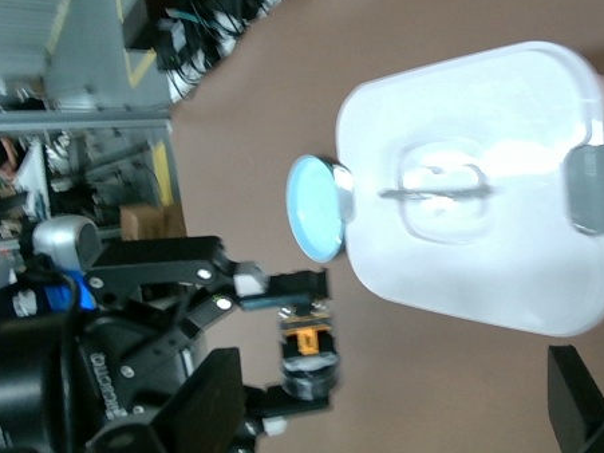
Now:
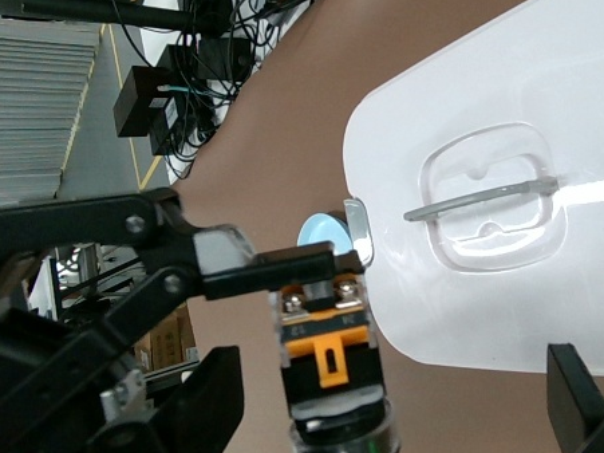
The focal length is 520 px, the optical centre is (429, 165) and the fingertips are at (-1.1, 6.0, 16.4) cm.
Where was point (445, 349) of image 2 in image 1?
[399, 290]
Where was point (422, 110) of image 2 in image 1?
[402, 112]
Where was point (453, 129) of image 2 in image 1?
[423, 133]
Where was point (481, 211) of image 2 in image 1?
[437, 199]
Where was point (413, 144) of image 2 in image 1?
[392, 136]
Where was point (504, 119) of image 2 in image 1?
[460, 136]
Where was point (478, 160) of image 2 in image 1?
[439, 160]
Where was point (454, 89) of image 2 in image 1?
[428, 103]
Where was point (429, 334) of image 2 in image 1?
[389, 278]
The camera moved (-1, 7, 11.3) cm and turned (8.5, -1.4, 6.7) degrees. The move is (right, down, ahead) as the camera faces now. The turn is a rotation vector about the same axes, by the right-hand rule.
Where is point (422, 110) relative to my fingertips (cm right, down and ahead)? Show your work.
In image 1: (402, 112)
Lens distortion: small
Without the rotation = (402, 112) rotated by (-8.5, 1.4, -6.7) degrees = (413, 192)
Parallax in y = 192 - 110 = 82 px
Pixels from centre = 192 - 165 = 27 px
Depth = (focal length * move down - pixels from centre * move ahead) / parallax = (520 * 7 - 27 * 11.3) / 82 = (3640 - 305.1) / 82 = 3334.9 / 82 = 40.7 cm
Right of the camera = (x - centre x) * depth / focal length = (422 - 429) * 40.7 / 520 = -0.5 cm
Down from the camera = (y - centre y) * depth / focal length = (110 - 165) * 40.7 / 520 = -4.3 cm
From the fingertips = (right, down, depth) - fingertips = (-0.5, -4.3, 40.7) - (-1.1, 6.0, 16.4) = (0.6, -10.3, 24.3) cm
If I closed now, would that point be between the fingertips? no
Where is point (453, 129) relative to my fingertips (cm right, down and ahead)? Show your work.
In image 1: (423, 133)
Lens distortion: small
Without the rotation = (423, 133) rotated by (-8.5, 1.4, -6.7) degrees = (437, 210)
Parallax in y = 210 - 129 = 81 px
Pixels from centre = 210 - 165 = 45 px
Depth = (focal length * move down - pixels from centre * move ahead) / parallax = (520 * 7 - 45 * 11.3) / 81 = (3640 - 508.5) / 81 = 3131.5 / 81 = 38.7 cm
Right of the camera = (x - centre x) * depth / focal length = (453 - 429) * 38.7 / 520 = 1.8 cm
Down from the camera = (y - centre y) * depth / focal length = (129 - 165) * 38.7 / 520 = -2.7 cm
From the fingertips = (right, down, depth) - fingertips = (1.8, -2.7, 38.7) - (-1.1, 6.0, 16.4) = (2.9, -8.7, 22.3) cm
If I closed now, would that point be between the fingertips? no
